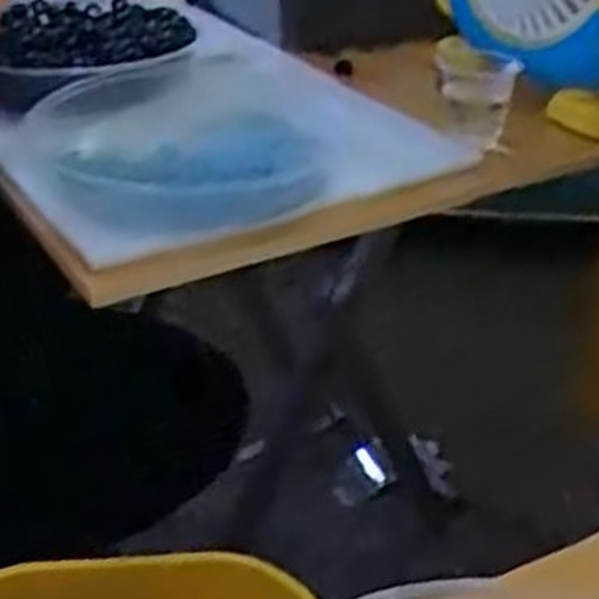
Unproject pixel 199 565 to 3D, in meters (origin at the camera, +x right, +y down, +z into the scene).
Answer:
(-0.061, 0.160, 0.647)

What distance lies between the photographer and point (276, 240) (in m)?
0.687

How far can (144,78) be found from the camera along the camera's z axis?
854mm

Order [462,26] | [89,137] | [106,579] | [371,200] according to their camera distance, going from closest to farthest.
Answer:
[106,579]
[371,200]
[89,137]
[462,26]

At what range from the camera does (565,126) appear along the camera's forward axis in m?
0.843

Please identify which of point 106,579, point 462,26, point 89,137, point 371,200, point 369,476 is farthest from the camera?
point 369,476

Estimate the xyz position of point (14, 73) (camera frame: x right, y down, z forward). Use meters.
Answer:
(-0.223, -0.177, 0.805)

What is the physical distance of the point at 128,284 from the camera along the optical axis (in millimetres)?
658

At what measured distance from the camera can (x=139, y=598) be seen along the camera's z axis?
645 millimetres

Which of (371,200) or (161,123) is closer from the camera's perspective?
(371,200)

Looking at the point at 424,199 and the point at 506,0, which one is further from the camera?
the point at 506,0

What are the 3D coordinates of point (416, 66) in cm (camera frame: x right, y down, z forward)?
(11.2, -22.2, 99.1)

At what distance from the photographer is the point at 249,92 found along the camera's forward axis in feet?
3.073

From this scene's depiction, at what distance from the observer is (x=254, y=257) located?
2.251 ft

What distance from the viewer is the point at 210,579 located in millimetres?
651

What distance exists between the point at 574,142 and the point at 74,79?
403mm

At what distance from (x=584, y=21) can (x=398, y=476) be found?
0.623m

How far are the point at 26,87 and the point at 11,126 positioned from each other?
0.036 meters

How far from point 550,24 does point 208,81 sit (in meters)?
0.299

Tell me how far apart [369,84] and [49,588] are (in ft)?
1.839

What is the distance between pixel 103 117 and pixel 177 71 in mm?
82

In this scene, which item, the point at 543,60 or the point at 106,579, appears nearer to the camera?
the point at 106,579

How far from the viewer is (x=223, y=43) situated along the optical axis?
91.3 cm
